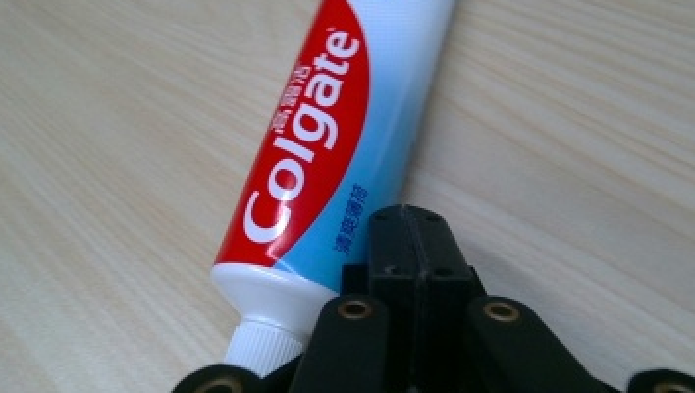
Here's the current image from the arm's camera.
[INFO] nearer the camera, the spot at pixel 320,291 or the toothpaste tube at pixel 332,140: The spot at pixel 320,291
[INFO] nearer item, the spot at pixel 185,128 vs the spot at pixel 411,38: The spot at pixel 411,38
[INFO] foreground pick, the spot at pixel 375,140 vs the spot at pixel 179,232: The spot at pixel 375,140
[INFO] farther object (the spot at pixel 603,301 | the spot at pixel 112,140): The spot at pixel 112,140
